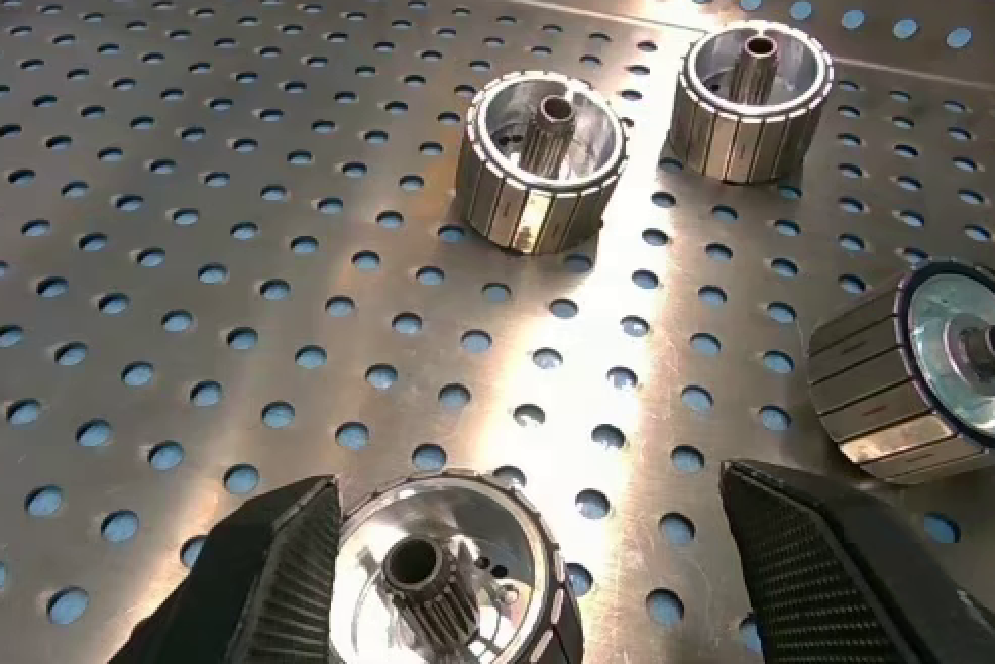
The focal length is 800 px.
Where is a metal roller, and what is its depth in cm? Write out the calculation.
Position in the image: (929, 376)
Opposite edges: (884, 287), (974, 467)
Span in pixels = √((974 − 884)² + (467 − 287)²) = 201 px
Actual span ≈ 3.4 cm
Distance = focal length × actual span ÷ span in pixels = 800 × 3.4 ÷ 201 = 13.5 cm
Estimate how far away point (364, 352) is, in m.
0.16
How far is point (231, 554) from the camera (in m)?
0.09
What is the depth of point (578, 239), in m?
0.18
